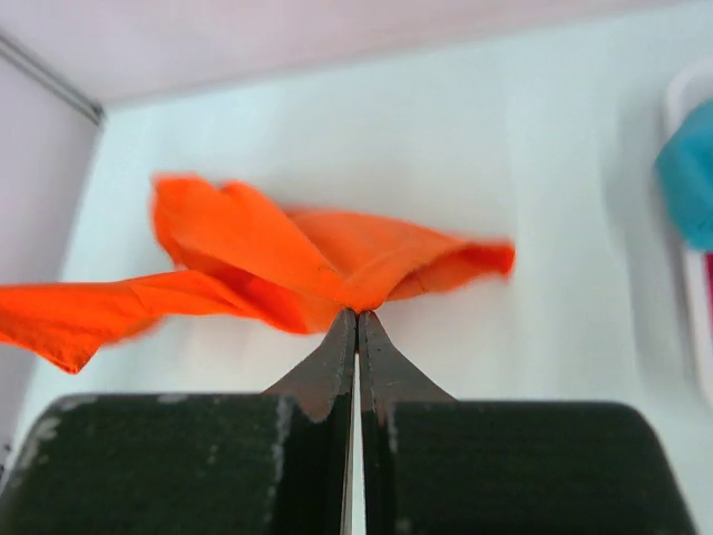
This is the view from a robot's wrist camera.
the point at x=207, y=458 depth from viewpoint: 0.032 m
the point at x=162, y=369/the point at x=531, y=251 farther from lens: the point at x=162, y=369
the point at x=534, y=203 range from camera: 0.541 m
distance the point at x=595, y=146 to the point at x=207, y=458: 0.615 m
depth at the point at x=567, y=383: 0.468 m
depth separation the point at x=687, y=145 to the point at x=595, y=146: 0.174 m
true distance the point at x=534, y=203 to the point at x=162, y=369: 0.564 m
